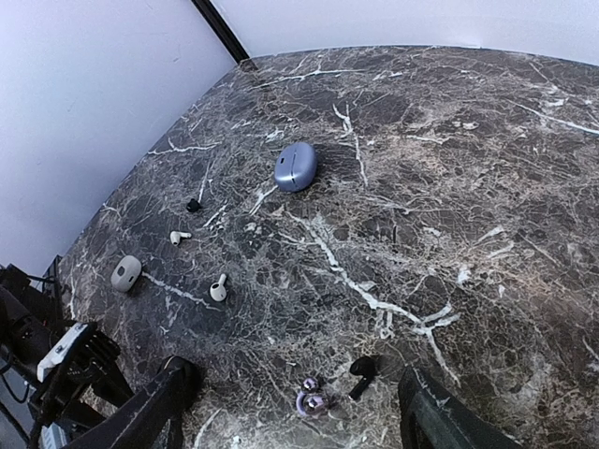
[request] how much further is the spot at [455, 135] than the spot at [306, 407] from the cam
(Unit: m) Format: JSON
[reply] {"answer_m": 0.080}
[request] Looking at this photo, what's the depth of the spot at [529, 179] in m? Format: JSON
[reply] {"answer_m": 0.216}
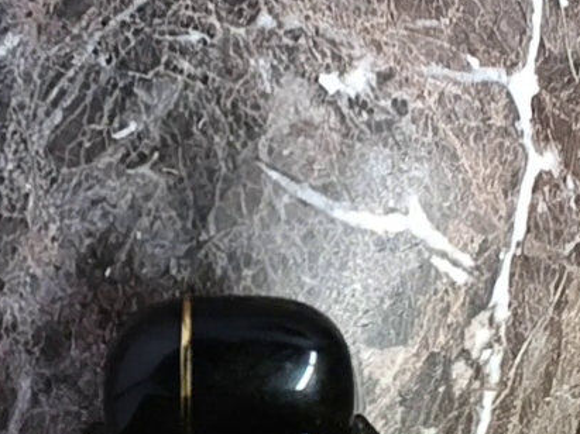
[request] how much further is the spot at [566, 61] than the spot at [47, 209] from the cam
(Unit: m) Format: JSON
[reply] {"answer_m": 0.058}
[request] Looking at this photo, what's the depth of the spot at [313, 19] in m? Format: JSON
[reply] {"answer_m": 0.131}
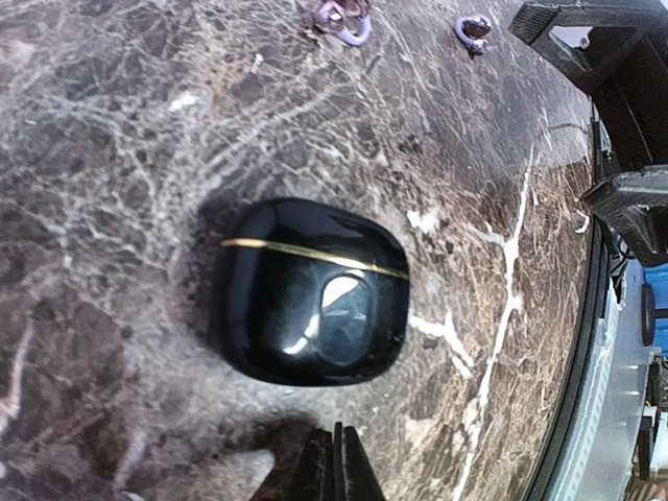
[request] how much further is the spot at [531, 406] than the spot at [170, 401] from the cam
(Unit: m) Format: JSON
[reply] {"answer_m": 0.093}
[request] Looking at this photo, what's the depth of the spot at [204, 413] in m? Format: JSON
[reply] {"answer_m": 0.080}
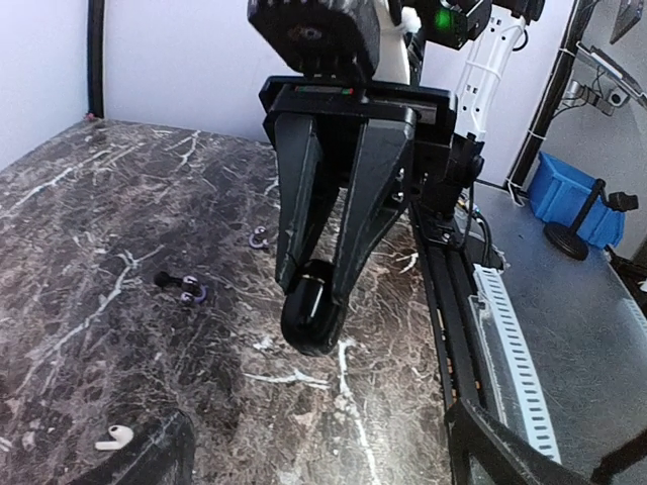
[request] how much further is the spot at [418, 268] than the spot at [360, 304] from the cam
(Unit: m) Format: JSON
[reply] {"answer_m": 0.069}
[request] Looking at this photo, what's the depth of the spot at [312, 127] in m? Format: JSON
[reply] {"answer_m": 0.152}
